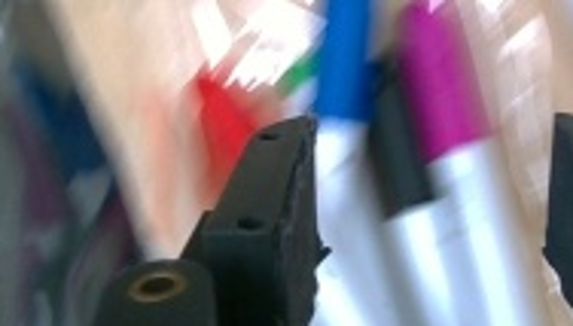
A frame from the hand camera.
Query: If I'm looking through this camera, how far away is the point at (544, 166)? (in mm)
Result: 188 mm.
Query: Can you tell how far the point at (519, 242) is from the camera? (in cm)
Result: 18.8 cm.
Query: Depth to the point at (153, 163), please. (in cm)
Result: 22.9 cm.
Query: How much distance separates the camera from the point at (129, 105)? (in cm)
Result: 23.2 cm.
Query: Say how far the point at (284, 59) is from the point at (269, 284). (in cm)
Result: 14.6 cm.
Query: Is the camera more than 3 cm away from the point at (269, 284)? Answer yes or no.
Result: Yes.
